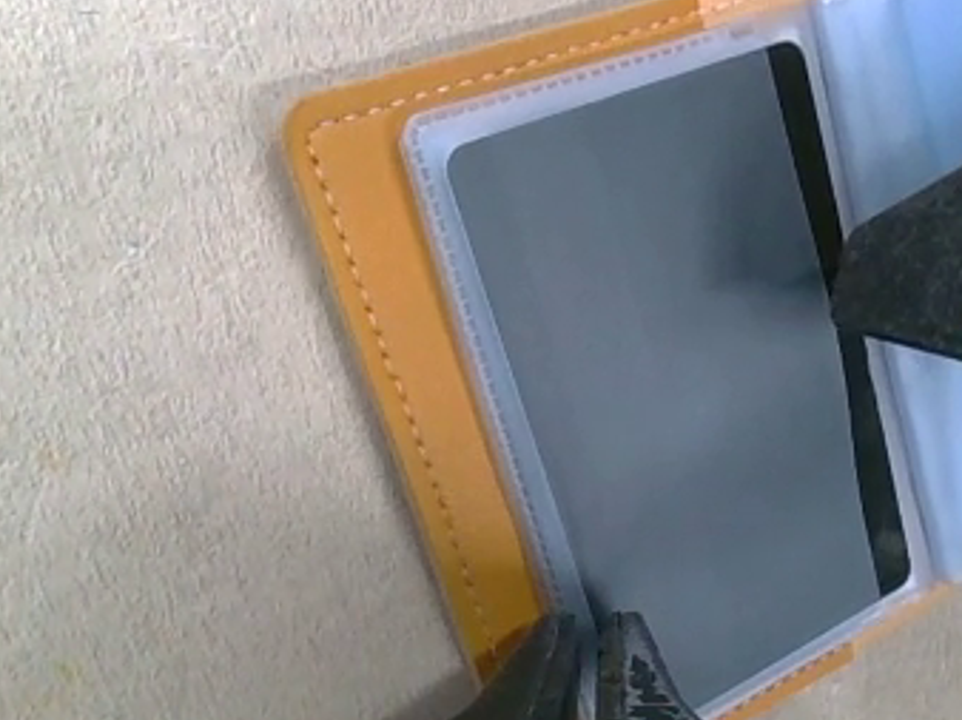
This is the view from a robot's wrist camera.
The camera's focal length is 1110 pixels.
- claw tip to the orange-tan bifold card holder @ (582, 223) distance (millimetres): 55
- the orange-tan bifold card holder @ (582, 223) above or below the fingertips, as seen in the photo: above
